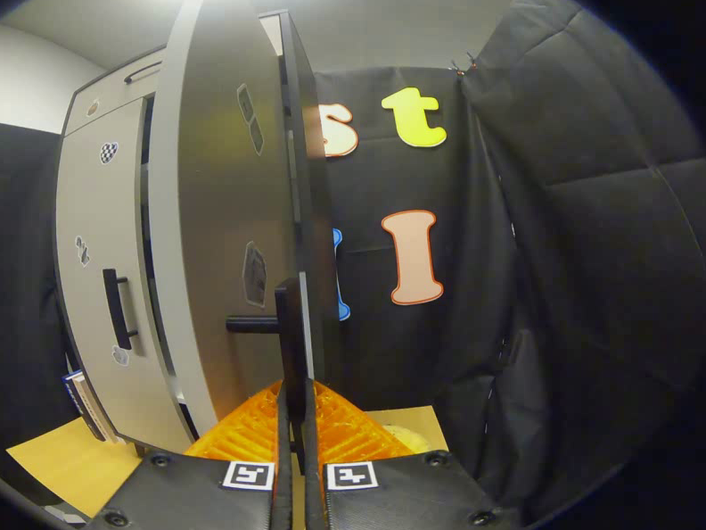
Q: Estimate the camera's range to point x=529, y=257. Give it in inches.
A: 29.7 in
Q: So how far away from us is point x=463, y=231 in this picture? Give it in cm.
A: 91.8 cm
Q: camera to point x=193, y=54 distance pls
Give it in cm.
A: 8.7 cm
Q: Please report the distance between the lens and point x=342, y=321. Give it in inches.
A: 36.3 in
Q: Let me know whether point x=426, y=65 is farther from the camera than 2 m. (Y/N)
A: N
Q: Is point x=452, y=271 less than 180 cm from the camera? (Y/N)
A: Y
